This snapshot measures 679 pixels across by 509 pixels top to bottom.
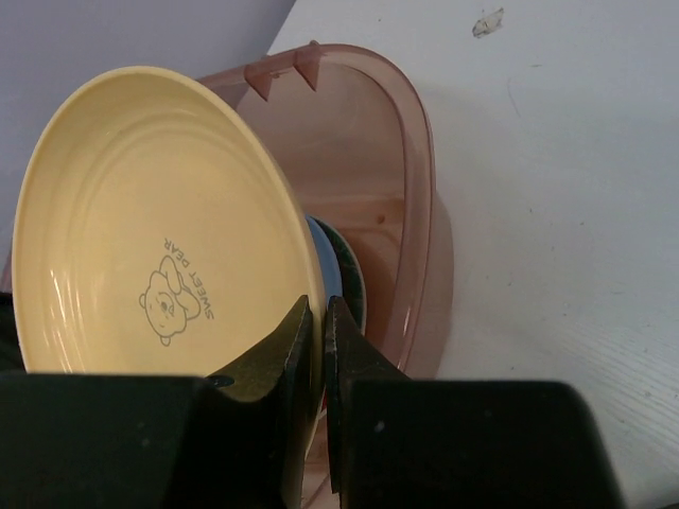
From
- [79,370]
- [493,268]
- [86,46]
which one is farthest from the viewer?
[86,46]

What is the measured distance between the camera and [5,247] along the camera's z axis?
0.45m

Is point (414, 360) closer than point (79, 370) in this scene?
No

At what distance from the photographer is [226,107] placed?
0.14 m

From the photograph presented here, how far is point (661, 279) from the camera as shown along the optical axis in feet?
0.89

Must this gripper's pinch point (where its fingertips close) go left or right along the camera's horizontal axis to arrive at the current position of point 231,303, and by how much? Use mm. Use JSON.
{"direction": "left", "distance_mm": 41}

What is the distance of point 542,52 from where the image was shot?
13.80 inches

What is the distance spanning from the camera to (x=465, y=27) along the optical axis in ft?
1.29

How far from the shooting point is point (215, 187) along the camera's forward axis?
0.594 feet

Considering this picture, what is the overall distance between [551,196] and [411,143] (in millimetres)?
169

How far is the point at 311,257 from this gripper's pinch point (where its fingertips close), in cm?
2.5

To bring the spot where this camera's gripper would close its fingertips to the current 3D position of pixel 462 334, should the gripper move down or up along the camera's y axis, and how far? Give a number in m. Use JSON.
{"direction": "down", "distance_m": 0.042}

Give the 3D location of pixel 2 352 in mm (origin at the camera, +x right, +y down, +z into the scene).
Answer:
(-191, 52, 232)

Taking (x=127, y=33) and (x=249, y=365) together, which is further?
(x=127, y=33)

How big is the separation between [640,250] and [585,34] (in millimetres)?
187

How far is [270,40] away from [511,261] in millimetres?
457

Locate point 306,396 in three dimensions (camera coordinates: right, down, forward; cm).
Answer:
(-0.9, 3.7, 11.2)

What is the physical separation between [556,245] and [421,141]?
16.5cm

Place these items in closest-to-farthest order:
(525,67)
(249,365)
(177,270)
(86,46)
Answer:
(249,365), (177,270), (525,67), (86,46)

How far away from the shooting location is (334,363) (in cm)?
9.7

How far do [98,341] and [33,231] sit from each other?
67 mm

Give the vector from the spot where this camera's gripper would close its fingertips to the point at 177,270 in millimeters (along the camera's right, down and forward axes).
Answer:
(-70, -12, 46)

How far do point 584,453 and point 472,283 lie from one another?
1.028ft

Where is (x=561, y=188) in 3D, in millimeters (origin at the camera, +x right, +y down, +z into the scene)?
(170, -56, 317)

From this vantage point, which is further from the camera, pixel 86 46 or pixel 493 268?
pixel 86 46

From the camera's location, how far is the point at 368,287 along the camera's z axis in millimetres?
374

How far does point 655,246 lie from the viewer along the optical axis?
0.913ft
